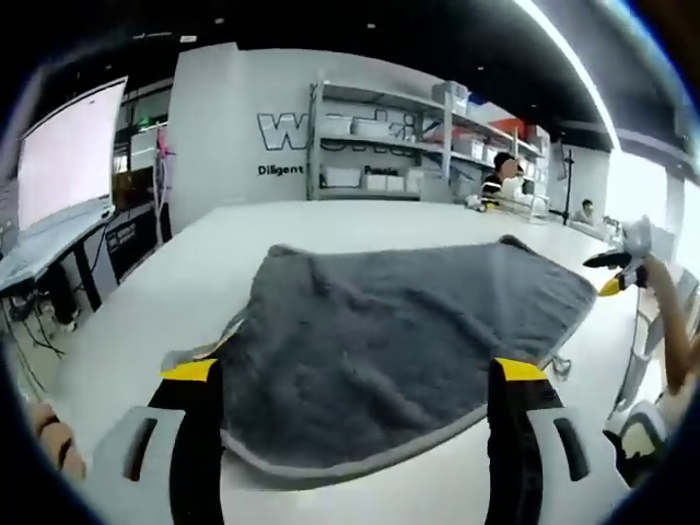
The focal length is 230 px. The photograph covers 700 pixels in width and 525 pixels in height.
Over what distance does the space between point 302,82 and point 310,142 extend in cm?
83.2

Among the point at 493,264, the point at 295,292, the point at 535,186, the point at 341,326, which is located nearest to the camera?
the point at 341,326

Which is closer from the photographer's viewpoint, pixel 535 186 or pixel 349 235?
pixel 349 235

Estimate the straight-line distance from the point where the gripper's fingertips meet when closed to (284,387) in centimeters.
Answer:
6.7

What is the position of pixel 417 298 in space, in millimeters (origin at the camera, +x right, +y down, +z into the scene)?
(76, 42, 272)

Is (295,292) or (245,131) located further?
(245,131)

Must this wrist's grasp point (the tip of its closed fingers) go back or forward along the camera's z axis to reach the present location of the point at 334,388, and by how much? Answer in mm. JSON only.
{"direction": "forward", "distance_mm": 24}

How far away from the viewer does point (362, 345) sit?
19.5 centimetres

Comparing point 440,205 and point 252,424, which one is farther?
point 440,205

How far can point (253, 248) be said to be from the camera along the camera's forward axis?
16.88 inches

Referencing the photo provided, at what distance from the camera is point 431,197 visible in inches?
71.65

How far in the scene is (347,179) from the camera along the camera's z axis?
2457 mm

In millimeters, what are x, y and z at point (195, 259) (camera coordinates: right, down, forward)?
(-301, -7, 365)

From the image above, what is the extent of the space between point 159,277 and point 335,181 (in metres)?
2.307

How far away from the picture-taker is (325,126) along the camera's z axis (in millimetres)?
2166

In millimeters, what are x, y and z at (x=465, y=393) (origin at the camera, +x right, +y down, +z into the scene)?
(86, 100, 144)

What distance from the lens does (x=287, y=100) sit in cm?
213.7

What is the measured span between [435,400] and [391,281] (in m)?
0.189

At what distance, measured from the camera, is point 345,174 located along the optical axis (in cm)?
242.3

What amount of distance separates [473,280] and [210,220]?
31.46 inches

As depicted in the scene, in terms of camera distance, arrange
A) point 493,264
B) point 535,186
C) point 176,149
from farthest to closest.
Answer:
point 535,186 > point 176,149 > point 493,264

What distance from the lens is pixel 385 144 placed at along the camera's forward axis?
273.4 centimetres

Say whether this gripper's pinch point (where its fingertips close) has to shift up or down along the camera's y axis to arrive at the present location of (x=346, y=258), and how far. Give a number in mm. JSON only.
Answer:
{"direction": "up", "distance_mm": 59}

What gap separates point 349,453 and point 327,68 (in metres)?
3.286

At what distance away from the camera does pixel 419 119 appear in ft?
9.009

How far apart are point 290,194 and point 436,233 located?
233.1cm

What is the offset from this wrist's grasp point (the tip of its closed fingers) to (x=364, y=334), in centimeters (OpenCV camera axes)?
(1.2, 1.6, 8.6)
